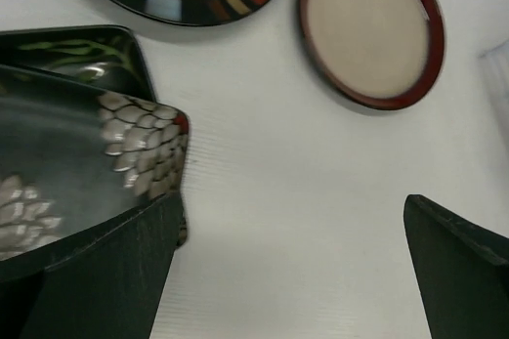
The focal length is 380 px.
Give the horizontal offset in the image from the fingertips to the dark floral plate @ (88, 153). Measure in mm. Left: 162 mm.
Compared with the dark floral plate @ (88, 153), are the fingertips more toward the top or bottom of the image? Bottom.
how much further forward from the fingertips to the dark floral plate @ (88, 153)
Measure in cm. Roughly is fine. 10 cm.
